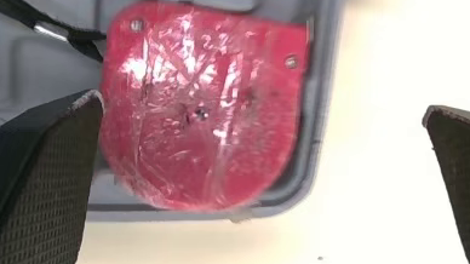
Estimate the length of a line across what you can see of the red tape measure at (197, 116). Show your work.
True size ≈ 5.8 cm
Edges: (185, 210), (212, 9)
Apparent size = √((212 − 185)² + (210 − 9)²) = 203 px
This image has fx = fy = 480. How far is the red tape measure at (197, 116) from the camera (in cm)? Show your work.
Depth = focal length × true size / apparent size = 480 × 5.8 / 203 = 13.7 cm
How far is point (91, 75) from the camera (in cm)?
14.1
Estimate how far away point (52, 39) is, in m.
0.136
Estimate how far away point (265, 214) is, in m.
0.152
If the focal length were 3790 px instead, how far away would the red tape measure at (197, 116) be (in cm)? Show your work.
Depth = focal length × true size / apparent size = 3790 × 5.8 / 203 = 108.3 cm
